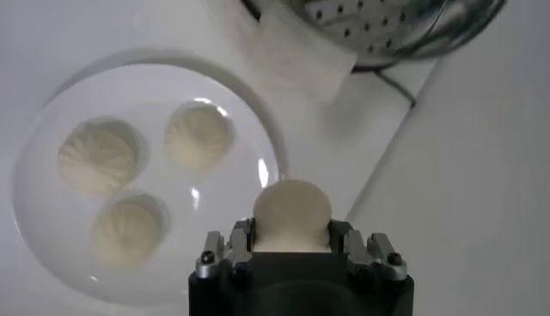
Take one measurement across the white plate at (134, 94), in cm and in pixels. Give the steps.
Actual size ≈ 33.7 cm
Opposite edges: (57, 277), (212, 80)
Apparent size = √((212 - 57)² + (277 - 80)²) = 251 px
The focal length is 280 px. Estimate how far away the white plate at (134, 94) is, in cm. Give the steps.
Depth = focal length · actual size / apparent size = 280 · 33.7 / 251 = 37.6 cm
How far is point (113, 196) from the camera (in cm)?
38.1
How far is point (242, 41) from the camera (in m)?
0.408
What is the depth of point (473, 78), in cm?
58.0
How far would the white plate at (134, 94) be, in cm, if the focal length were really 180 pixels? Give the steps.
Depth = focal length · actual size / apparent size = 180 · 33.7 / 251 = 24.2 cm
